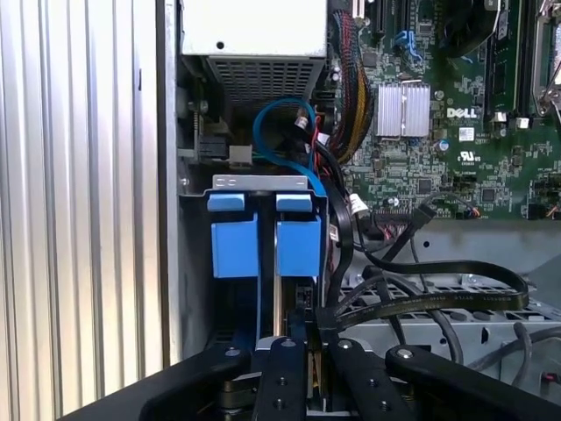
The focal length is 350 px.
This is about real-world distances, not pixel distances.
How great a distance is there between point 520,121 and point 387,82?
0.112 m

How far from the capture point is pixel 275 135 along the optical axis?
0.788 ft

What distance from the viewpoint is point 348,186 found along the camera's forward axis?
0.299m

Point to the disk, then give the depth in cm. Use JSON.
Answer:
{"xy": [299, 247], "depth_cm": 16.3}

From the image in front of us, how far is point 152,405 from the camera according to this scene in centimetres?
8.3

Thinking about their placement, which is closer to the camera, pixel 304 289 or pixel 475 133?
pixel 304 289

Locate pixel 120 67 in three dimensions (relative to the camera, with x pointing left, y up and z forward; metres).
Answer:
(0.142, 0.130, 0.304)

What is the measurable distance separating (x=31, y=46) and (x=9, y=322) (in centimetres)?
24.8

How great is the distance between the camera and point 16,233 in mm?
308

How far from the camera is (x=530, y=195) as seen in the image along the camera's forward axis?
307mm

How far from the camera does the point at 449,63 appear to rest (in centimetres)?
29.2

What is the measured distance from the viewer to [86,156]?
1.005 feet

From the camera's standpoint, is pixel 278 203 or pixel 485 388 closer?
pixel 485 388

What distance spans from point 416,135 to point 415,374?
0.237m

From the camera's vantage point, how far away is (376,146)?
29.6 centimetres

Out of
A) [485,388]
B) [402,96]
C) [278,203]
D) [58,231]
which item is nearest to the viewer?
[485,388]

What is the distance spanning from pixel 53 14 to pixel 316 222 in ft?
1.014

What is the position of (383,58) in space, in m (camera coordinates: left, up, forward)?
(-0.086, 0.131, 0.290)

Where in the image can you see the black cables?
(415, 291)
